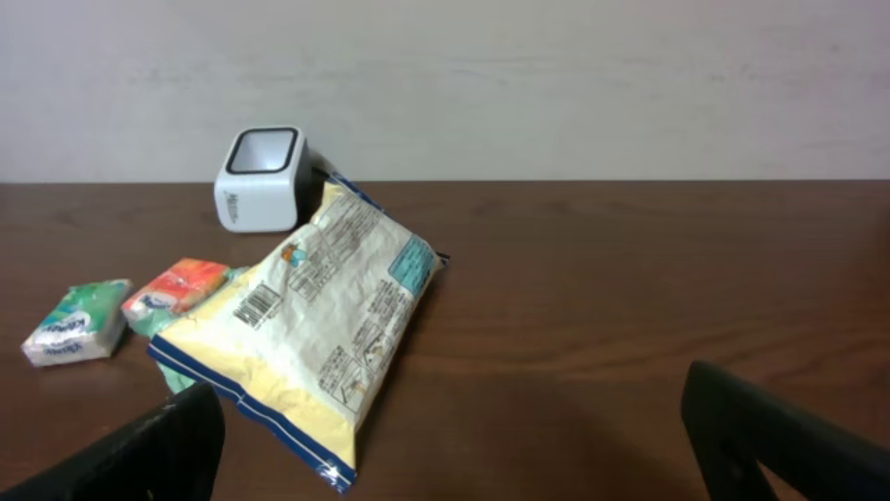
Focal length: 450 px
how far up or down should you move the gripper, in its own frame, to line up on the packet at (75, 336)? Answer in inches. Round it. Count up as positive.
-5

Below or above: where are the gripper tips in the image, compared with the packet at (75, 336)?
below

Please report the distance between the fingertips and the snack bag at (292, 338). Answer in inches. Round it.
7

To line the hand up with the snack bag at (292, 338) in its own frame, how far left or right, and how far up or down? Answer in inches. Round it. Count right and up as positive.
(-3, -3)

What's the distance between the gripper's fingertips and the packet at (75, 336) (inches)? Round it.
14

